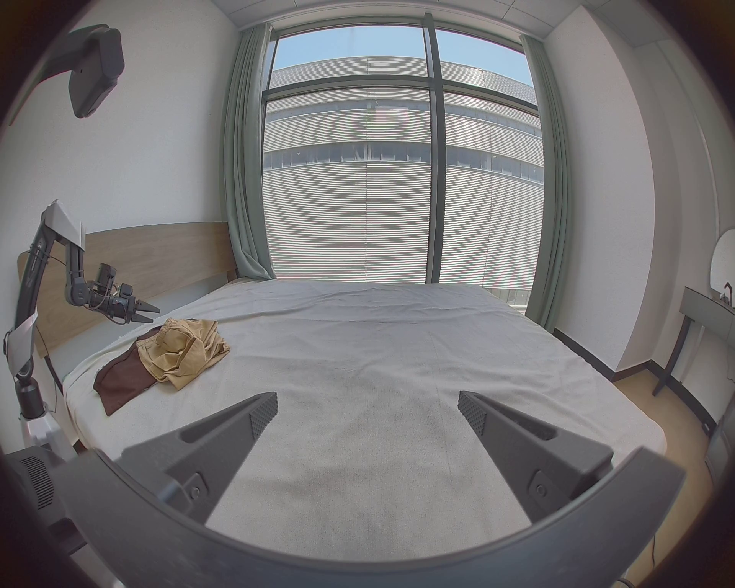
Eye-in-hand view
Quick check: how far is pixel column 545, row 256 from pixel column 191, row 342 in feet? 6.9 feet.
distance pixel column 470, row 198 and pixel column 229, row 184
I need it in feet. 6.0 feet.
Does pixel column 191, row 342 lie farther from the camera than pixel column 229, row 184? True or false? False.
How far from pixel column 477, row 221 is pixel column 326, row 171 in feet? 3.9 feet.
depth from camera for pixel column 326, row 171
I need it in feet. 4.4 feet.
How much distance separates the camera from pixel column 477, row 221 in feet? 4.4 feet.
Estimate the camera's range to pixel column 470, row 198. I need it in feet. 4.2 feet.
Work out how far pixel column 473, row 227 is from the camera's viewpoint. I need it in feet. 4.4 feet.
